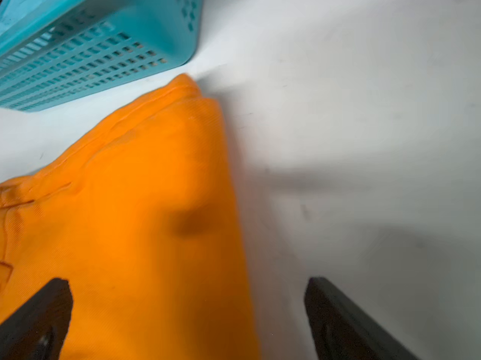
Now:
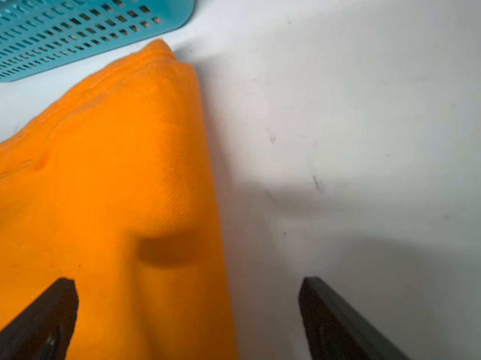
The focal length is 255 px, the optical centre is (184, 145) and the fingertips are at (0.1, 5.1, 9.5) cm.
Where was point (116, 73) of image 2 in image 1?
[145, 107]
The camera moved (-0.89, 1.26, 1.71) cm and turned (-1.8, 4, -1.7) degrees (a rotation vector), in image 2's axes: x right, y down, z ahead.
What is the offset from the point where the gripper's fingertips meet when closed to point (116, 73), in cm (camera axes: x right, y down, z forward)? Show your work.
Same point in image 1: (145, 107)
Lens distortion: small
Without the rotation = (145, 107) rotated by (1.8, -4, 1.7) degrees = (128, 97)
Shift in y = 97 - 73 = 24 px
Pixels from centre = 97 - 145 = -48 px
Depth = (focal length · move down - pixels from centre · move ahead) / shift = (255 · 1.26 - (-48) · 1.71) / 24 = (321.3 - (-82.08)) / 24 = 403.38 / 24 = 16.8 cm
Right of the camera ≈ -4.5 cm
Down from the camera ≈ -4.4 cm
Offset = (right, down, depth) - fingertips = (-4.5, -4.4, 16.8) - (0.1, 5.1, 9.5) = (-4.6, -9.5, 7.3) cm
If I closed now, would that point be between the fingertips? no
